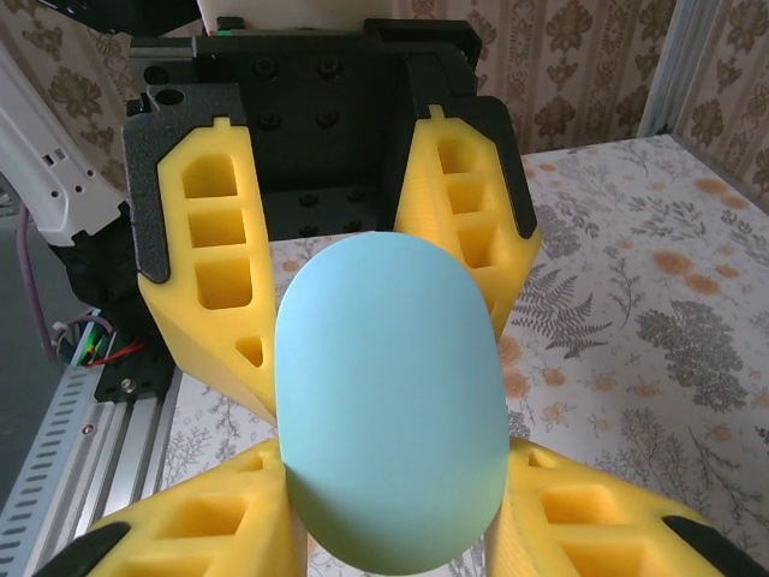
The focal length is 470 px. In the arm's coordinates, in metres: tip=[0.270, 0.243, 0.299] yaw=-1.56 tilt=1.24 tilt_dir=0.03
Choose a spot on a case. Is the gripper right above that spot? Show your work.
Case: at (387, 420)
Going straight down, the gripper lands at: (393, 466)
Error right in the picture ≈ 0.000 m
Error up in the picture ≈ -0.002 m
Picture right, in the arm's axes = (cos(yaw), sin(yaw)) = (cos(-1.56), sin(-1.56)) = (0.011, -1.000)
Picture up, in the arm's axes = (-sin(yaw), cos(yaw)) = (1.000, 0.011)
Move = error right × picture right + error up × picture up = 0.000 × (0.011, -1.000) + (-0.002) × (1.000, 0.011) = (-0.002, 0.000) m
Goal = tip + move = (0.270, 0.243) + (-0.002, 0.000) = (0.268, 0.243) m
Distance to move = √((-0.002)² + 0.000²) = 0.002 m
Lined up (within 0.02 m)? 0.002 < 0.02, so yes
